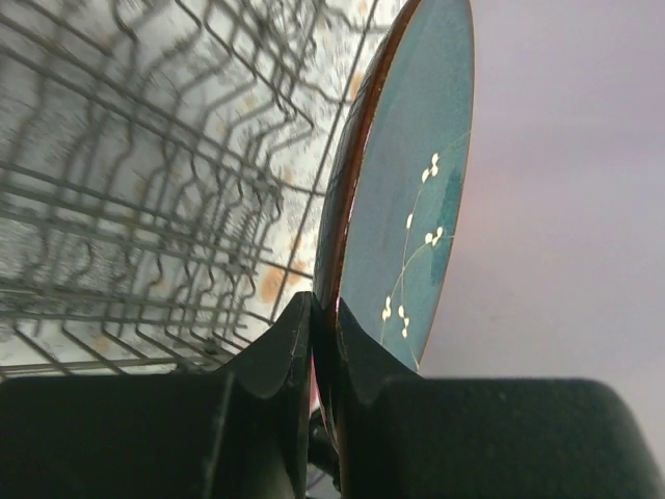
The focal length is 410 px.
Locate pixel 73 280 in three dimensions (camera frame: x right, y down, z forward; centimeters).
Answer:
(-17.2, 1.8, 27.7)

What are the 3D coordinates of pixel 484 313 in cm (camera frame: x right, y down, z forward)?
(29.4, 11.0, 74.4)

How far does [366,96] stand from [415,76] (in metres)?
0.05

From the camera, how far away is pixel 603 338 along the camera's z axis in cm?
64.8

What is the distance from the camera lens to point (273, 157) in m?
0.41

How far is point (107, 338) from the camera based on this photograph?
30.9cm

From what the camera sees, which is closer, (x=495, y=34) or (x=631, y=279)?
(x=631, y=279)

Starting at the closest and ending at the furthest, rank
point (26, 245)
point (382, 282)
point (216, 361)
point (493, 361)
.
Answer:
point (382, 282), point (26, 245), point (216, 361), point (493, 361)

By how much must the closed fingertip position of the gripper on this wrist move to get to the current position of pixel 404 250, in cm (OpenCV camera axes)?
(4.2, -2.0, 5.9)

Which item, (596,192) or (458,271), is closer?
(596,192)

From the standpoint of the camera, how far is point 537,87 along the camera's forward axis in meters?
0.65

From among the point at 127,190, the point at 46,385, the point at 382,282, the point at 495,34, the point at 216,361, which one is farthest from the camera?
the point at 495,34

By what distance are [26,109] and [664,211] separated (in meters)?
0.76

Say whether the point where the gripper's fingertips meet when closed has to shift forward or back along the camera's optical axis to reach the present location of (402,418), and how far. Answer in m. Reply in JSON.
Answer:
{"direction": "back", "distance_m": 0.112}

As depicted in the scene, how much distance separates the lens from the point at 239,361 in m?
0.09

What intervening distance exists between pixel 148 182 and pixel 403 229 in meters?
0.21

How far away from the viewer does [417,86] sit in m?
0.16

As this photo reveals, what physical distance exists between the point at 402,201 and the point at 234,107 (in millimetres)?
227

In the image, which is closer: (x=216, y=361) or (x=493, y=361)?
(x=216, y=361)

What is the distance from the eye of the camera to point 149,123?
11.53 inches

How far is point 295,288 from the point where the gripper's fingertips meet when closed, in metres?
0.36

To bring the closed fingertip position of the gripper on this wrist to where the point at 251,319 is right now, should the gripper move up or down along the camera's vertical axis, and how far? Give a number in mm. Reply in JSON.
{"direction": "down", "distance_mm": 55}

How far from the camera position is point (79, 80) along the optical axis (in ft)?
0.82

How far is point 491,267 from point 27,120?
2.265ft

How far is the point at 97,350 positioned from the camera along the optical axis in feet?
1.00

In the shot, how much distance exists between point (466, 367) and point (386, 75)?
75.2 cm

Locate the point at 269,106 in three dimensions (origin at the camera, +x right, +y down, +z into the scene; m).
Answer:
(-0.052, -0.140, 0.389)
